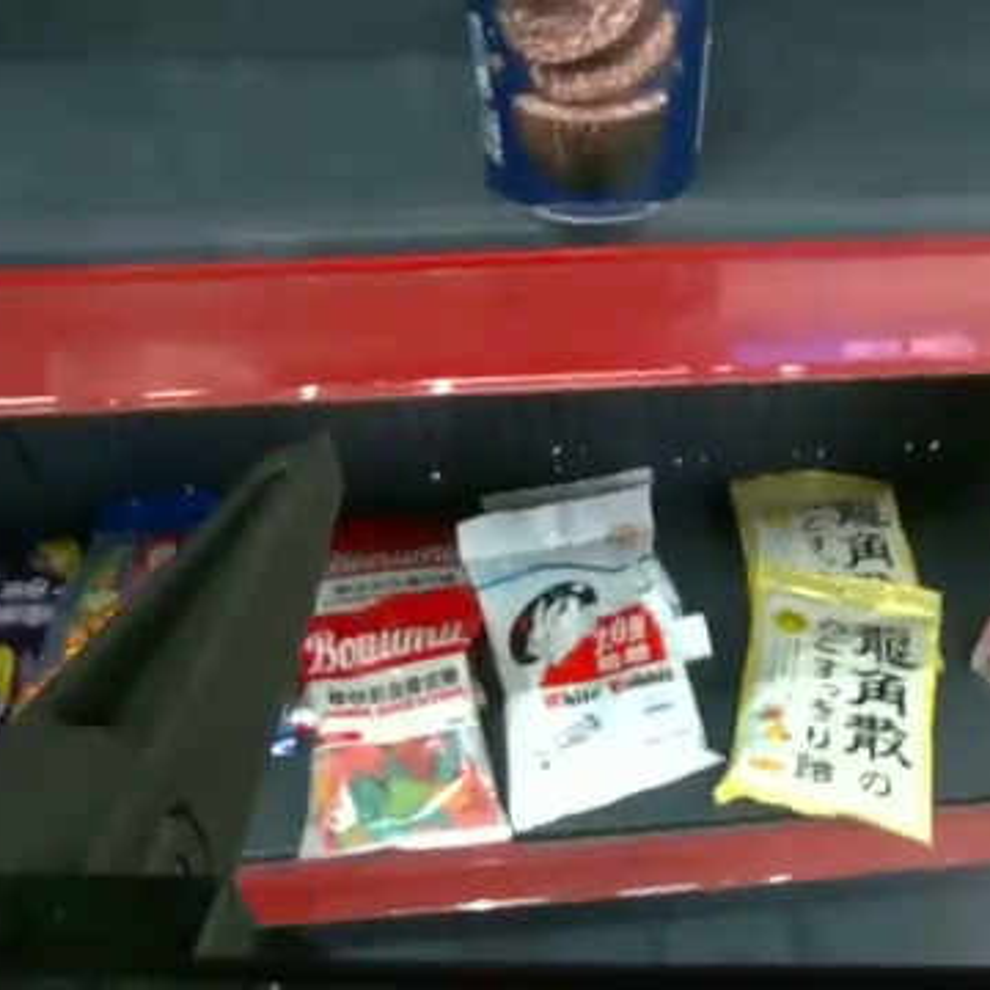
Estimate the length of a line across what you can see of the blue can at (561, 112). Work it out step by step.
Real span ≈ 6.1 cm
Endpoints: (482, 112), (702, 112)
Span in the image = 702 − 482 = 220 px
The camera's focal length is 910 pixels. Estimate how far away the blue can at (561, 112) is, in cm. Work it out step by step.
Depth = focal length × real span / span in the image = 910 × 6.1 / 220 = 25.2 cm
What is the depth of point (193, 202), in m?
0.27
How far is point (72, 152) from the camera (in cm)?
29.5
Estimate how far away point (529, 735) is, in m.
0.58
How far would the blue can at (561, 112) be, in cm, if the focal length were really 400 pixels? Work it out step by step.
Depth = focal length × real span / span in the image = 400 × 6.1 / 220 = 11.1 cm
